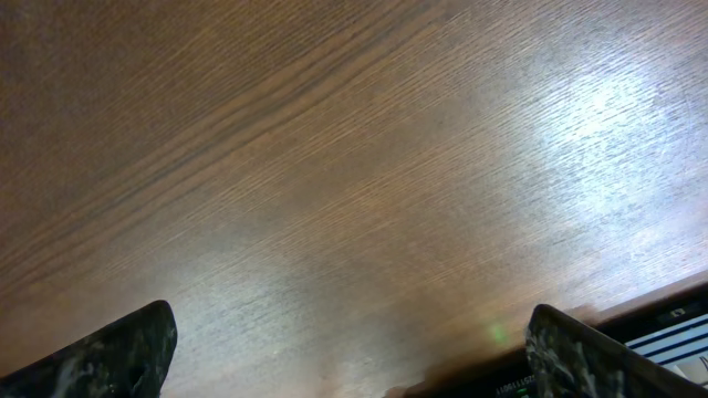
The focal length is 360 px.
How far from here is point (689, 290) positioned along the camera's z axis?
312 mm

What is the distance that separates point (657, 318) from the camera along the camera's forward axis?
317 millimetres

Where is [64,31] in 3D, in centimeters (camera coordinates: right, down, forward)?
(-16.3, -9.5, 20.3)

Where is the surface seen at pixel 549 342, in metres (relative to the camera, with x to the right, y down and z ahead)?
(0.048, 0.035, 0.086)

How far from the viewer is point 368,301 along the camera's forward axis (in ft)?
1.023

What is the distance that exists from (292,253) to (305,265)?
1.6 centimetres

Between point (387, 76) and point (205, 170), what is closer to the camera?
point (387, 76)

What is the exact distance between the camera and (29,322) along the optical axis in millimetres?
319

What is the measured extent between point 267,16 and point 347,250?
172 millimetres

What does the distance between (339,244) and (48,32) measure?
224 mm

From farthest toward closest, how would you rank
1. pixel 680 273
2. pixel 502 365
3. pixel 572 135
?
pixel 502 365 → pixel 680 273 → pixel 572 135

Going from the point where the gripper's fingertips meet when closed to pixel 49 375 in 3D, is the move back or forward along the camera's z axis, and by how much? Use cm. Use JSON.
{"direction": "back", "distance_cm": 3.6}

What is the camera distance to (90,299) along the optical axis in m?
0.306

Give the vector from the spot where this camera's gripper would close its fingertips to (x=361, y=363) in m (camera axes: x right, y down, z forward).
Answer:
(0.011, 0.130, 0.260)

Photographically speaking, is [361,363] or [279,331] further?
[361,363]

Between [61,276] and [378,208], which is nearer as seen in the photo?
[378,208]

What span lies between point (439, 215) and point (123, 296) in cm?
27.4

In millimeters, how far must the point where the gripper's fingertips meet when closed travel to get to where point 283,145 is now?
167

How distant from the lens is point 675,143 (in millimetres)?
243

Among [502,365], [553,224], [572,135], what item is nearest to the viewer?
[572,135]

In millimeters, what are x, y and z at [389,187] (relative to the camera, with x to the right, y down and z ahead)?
(28, -7, 257)

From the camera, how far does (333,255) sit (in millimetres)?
286

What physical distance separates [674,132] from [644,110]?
0.030m

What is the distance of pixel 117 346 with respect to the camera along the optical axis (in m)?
0.073

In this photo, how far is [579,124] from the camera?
23.5 cm

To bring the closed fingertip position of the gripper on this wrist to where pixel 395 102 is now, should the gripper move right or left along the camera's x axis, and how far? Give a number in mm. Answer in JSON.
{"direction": "right", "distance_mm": 28}

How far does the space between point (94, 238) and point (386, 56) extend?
255 mm
